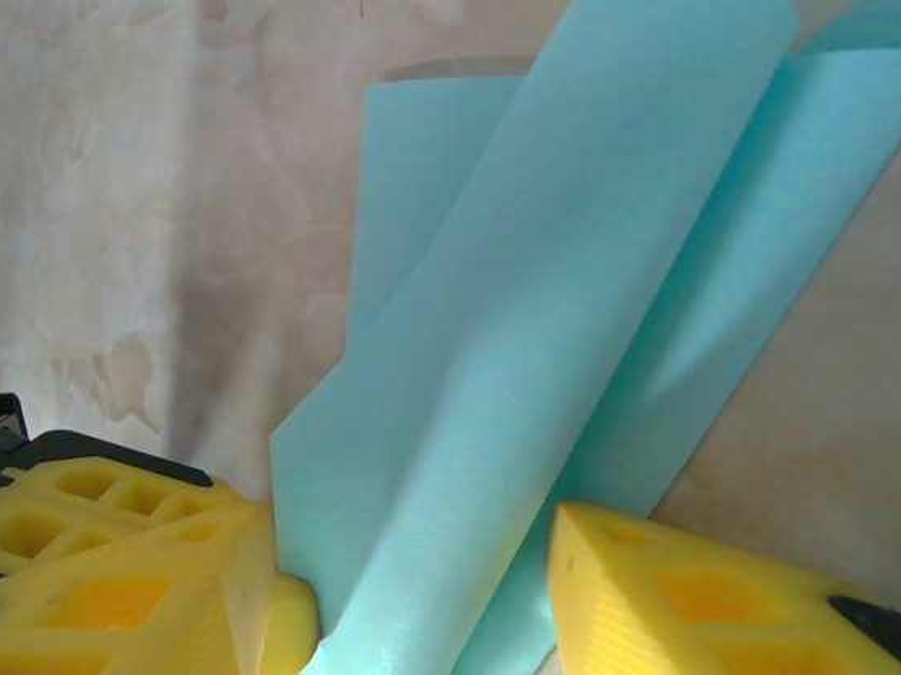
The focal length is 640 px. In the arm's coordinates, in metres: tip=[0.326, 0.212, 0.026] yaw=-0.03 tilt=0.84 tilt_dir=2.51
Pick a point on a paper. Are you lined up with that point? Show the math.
Paper: pixel (419, 460)
Where the gripper would land if it went straight down: (419, 531)
Error right in the image ≈ 0.001 m
Error up in the image ≈ 0.011 m
Image right, in the arm's axes = (cos(yaw), sin(yaw)) = (cos(-0.03), sin(-0.03)) = (1.000, -0.030)
Image up, in the arm's axes = (-sin(yaw), cos(yaw)) = (0.030, 1.000)
Move = error right × image right + error up × image up = 0.001 × (1.000, -0.030) + 0.011 × (0.030, 1.000) = (0.001, 0.011) m
Target = tip + move = (0.326, 0.212) + (0.001, 0.011) = (0.327, 0.223) m
Length of the move = √(0.001² + 0.011²) = 0.011 m
Lined up (within 0.02 m)? 0.011 < 0.02, so yes
